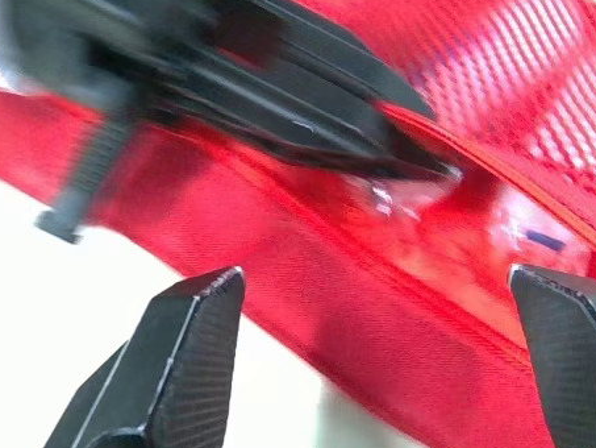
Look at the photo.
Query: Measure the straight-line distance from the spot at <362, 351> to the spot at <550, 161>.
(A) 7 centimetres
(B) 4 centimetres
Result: A
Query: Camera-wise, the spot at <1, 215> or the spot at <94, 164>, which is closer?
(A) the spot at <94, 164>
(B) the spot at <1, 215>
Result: A
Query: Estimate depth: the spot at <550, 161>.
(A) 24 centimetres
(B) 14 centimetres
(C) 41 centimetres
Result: B
